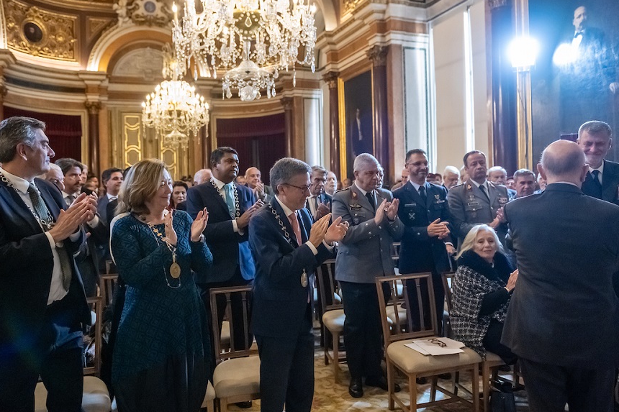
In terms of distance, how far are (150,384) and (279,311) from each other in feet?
2.14

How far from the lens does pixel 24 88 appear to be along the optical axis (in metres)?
11.8

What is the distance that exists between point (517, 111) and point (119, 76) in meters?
10.6

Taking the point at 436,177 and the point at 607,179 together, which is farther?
the point at 436,177

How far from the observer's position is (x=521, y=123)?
19.6 ft

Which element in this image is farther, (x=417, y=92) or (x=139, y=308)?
(x=417, y=92)

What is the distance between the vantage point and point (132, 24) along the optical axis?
13.0 metres

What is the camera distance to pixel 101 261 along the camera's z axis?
15.3ft

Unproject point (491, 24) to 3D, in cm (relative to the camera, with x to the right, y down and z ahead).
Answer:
(223, -223, 619)

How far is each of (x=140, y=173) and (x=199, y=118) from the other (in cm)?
780

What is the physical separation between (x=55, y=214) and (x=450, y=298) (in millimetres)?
2332

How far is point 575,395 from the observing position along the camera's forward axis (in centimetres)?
216

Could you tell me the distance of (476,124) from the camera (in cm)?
722

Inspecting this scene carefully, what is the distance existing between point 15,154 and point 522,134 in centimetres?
539

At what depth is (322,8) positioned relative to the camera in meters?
9.78

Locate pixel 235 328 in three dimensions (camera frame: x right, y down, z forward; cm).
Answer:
(-50, 83, 349)

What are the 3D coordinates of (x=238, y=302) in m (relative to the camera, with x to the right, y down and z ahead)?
(-0.48, 0.66, 3.50)

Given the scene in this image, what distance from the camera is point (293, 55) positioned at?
6339 mm

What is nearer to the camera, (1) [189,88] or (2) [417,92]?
(2) [417,92]

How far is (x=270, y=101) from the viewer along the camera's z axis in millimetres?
13263

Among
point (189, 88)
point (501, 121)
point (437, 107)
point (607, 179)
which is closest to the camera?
point (607, 179)

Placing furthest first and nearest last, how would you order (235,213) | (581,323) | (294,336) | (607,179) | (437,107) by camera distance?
(437,107) → (235,213) → (607,179) → (294,336) → (581,323)

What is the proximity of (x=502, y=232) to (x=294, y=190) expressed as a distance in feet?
7.61
